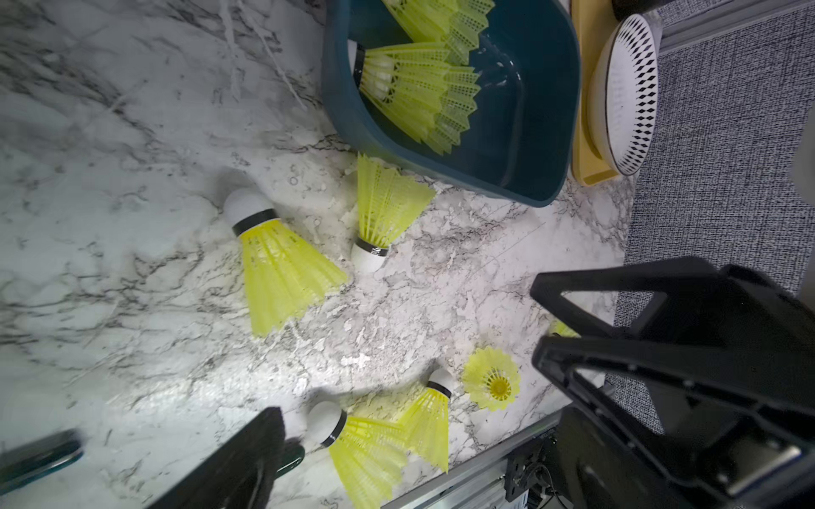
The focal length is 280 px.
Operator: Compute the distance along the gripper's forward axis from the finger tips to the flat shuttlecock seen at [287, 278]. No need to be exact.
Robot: 0.07 m along the approach axis.
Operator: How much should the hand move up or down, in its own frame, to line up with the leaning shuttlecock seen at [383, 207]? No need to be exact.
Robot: Shift 0.03 m up.
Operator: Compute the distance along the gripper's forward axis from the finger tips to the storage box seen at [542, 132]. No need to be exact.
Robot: 0.27 m along the approach axis.
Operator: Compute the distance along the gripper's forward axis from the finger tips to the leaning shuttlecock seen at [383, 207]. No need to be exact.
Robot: 0.13 m along the approach axis.
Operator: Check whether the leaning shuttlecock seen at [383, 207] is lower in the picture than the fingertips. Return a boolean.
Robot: False.
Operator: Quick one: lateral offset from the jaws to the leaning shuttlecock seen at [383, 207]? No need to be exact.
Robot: Estimate: 0.02 m left.
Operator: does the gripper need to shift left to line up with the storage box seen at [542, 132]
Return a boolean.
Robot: False
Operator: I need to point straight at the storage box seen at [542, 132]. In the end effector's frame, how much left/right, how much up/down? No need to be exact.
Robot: It's 0.14 m right and 0.06 m up.
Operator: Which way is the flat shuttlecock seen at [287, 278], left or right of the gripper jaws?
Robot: Hmm, left.
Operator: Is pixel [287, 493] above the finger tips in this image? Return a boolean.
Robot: False.
